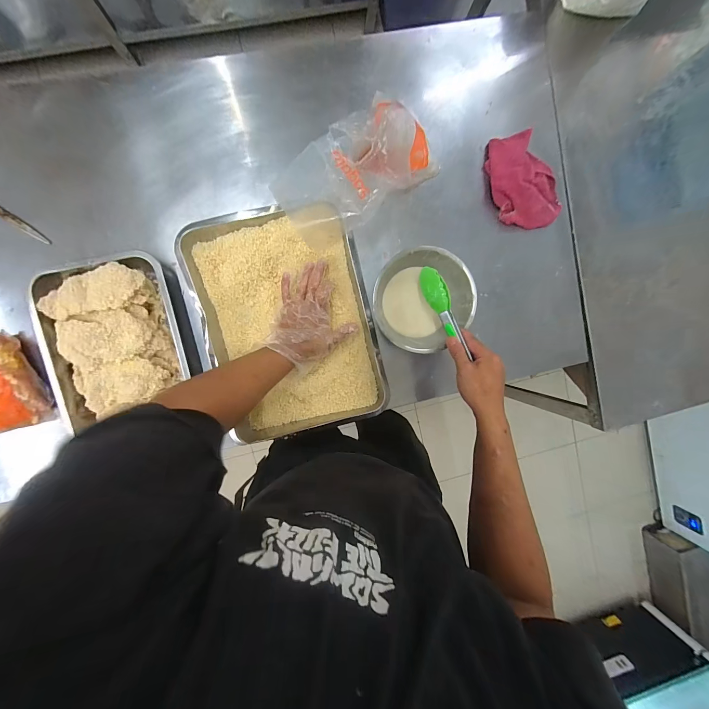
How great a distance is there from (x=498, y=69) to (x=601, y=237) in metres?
0.393

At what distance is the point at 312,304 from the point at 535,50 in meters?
0.631

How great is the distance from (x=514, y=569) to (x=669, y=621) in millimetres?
2231

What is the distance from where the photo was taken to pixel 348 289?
535mm

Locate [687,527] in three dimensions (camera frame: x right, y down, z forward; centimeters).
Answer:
(170.2, 88.5, 153.7)

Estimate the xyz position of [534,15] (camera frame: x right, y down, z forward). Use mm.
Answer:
(349, -658, 584)

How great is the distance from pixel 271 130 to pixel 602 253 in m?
0.712

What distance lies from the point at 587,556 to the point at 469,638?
7.034 ft

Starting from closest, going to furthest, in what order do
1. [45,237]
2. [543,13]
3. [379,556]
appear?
[379,556]
[45,237]
[543,13]

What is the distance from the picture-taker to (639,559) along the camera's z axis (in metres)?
1.690

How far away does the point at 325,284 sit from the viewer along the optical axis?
502 mm

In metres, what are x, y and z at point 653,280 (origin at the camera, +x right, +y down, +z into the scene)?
(0.598, -0.148, 0.602)

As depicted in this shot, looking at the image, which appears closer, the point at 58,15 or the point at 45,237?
the point at 45,237

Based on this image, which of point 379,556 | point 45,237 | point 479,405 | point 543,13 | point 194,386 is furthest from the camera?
point 543,13

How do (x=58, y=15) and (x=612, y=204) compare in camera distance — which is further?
(x=58, y=15)

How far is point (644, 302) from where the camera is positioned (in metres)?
0.614

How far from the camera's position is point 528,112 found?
0.553 m

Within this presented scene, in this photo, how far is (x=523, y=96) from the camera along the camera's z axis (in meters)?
0.553

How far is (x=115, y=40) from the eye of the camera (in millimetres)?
1111

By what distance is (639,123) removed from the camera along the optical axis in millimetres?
562

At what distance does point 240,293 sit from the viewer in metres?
0.538

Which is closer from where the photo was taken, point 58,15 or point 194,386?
point 194,386

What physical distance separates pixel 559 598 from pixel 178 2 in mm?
3360
